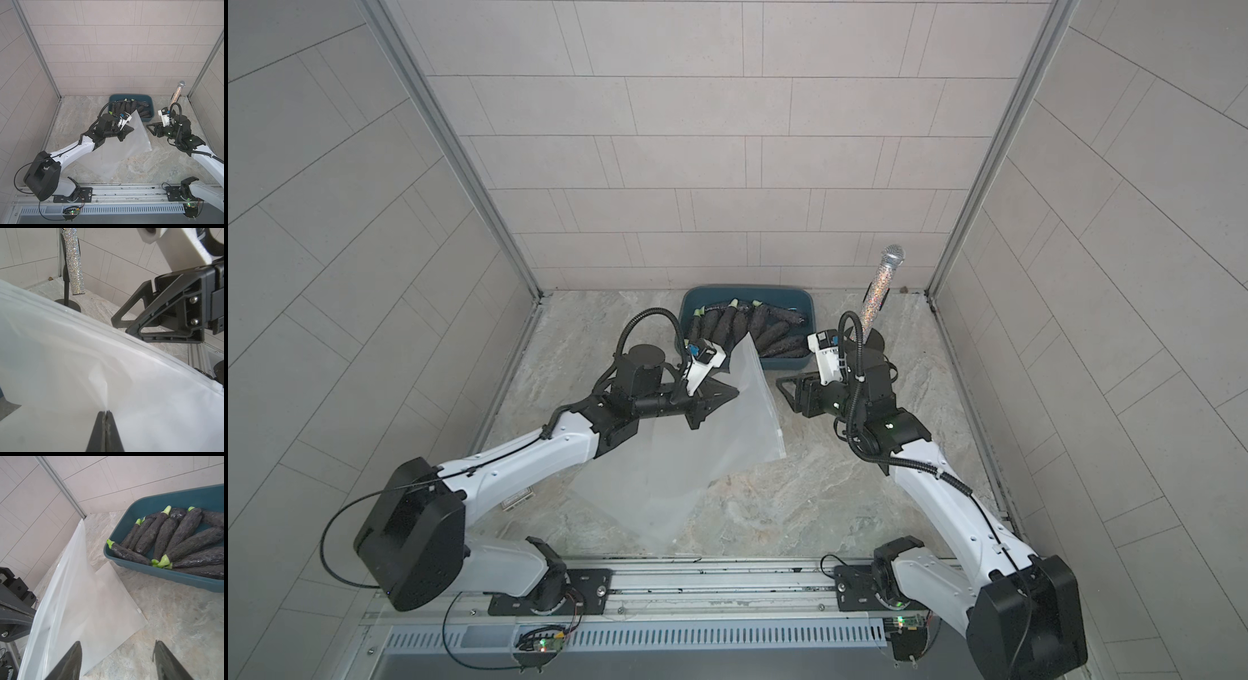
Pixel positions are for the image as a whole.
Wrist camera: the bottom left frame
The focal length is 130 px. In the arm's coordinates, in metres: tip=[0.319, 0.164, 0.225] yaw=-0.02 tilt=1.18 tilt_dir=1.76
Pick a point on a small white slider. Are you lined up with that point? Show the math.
Small white slider: at (139, 610)
Spot straight below the gripper: (168, 667)
Error right in the picture ≈ -0.042 m
Error up in the picture ≈ 0.111 m
Picture right, in the arm's axes = (cos(yaw), sin(yaw)) = (cos(-0.02), sin(-0.02)) = (1.000, -0.020)
Picture up, in the arm's axes = (-sin(yaw), cos(yaw)) = (0.020, 1.000)
Move = error right * picture right + error up * picture up = -0.042 * (1.000, -0.020) + 0.111 * (0.020, 1.000) = (-0.040, 0.112) m
Goal = tip + move = (0.319, 0.164) + (-0.040, 0.112) = (0.279, 0.276) m
Distance to move = sqrt((-0.040)^2 + 0.112^2) = 0.119 m
Lined up (within 0.02 m)? 0.119 >= 0.02, so no
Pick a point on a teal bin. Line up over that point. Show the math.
Teal bin: at (196, 496)
Spot straight below the gripper: (168, 667)
Error right in the picture ≈ 0.169 m
Error up in the picture ≈ 0.345 m
Picture right, in the arm's axes = (cos(yaw), sin(yaw)) = (cos(-0.02), sin(-0.02)) = (1.000, -0.020)
Picture up, in the arm's axes = (-sin(yaw), cos(yaw)) = (0.020, 1.000)
Move = error right * picture right + error up * picture up = 0.169 * (1.000, -0.020) + 0.345 * (0.020, 1.000) = (0.176, 0.342) m
Goal = tip + move = (0.319, 0.164) + (0.176, 0.342) = (0.495, 0.506) m
Distance to move = sqrt(0.176^2 + 0.342^2) = 0.385 m
Lined up to begin with (within 0.02 m)? 0.385 >= 0.02, so no
